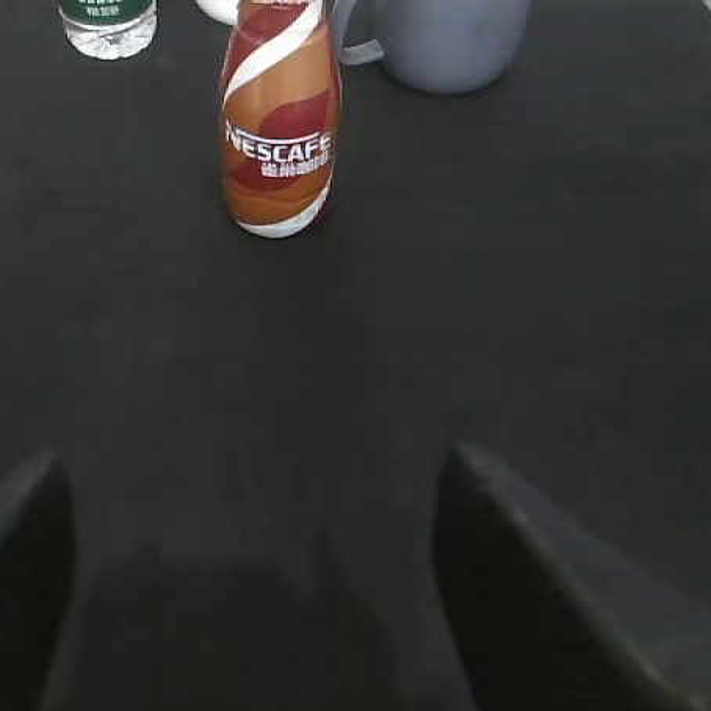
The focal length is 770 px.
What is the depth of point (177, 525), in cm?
28.1
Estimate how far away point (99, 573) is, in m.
0.27
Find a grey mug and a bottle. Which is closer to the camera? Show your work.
Grey mug: pixel (439, 46), depth ~ 41.3 cm
Bottle: pixel (282, 94), depth ~ 30.3 cm
Compare the depths: 30.3 < 41.3
Answer: bottle
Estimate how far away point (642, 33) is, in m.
0.47
